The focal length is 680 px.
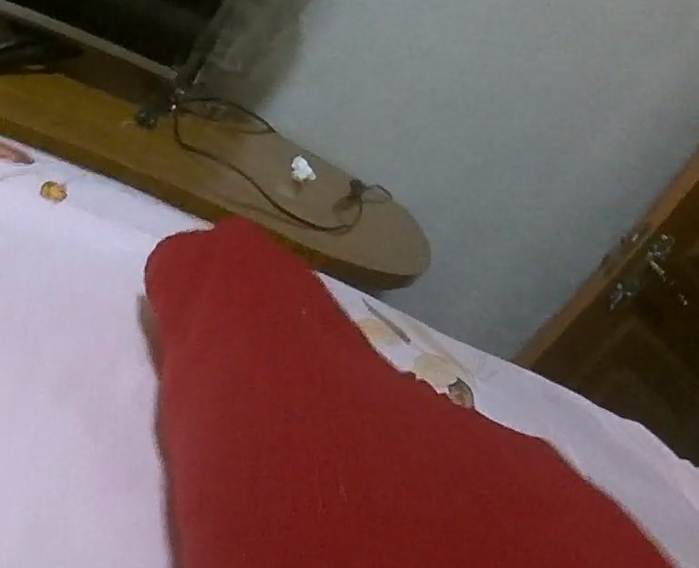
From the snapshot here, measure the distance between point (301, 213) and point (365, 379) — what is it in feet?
2.044

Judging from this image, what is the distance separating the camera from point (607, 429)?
640mm

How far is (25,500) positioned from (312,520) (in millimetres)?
80

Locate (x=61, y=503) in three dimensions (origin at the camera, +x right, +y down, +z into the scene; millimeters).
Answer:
(-81, 61, 170)

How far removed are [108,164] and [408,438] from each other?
0.514 metres

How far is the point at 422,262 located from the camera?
1.009 m

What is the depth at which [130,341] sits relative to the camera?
25.4 cm

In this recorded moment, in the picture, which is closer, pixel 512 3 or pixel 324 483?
pixel 324 483

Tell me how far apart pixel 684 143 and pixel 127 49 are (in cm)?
114.7

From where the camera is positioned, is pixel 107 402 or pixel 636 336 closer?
pixel 107 402

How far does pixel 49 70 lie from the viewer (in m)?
0.717

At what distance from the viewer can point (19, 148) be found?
0.335m

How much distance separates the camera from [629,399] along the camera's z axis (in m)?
1.491

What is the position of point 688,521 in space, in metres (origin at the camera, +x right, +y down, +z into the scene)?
(0.374, 0.224, 0.623)

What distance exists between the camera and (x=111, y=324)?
256 mm

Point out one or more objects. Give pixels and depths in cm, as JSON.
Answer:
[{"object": "wooden TV stand", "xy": [115, 114], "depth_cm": 72.3}, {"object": "red garment", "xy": [296, 449], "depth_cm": 17.7}]

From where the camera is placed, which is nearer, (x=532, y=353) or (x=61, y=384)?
(x=61, y=384)

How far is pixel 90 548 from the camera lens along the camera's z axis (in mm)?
164
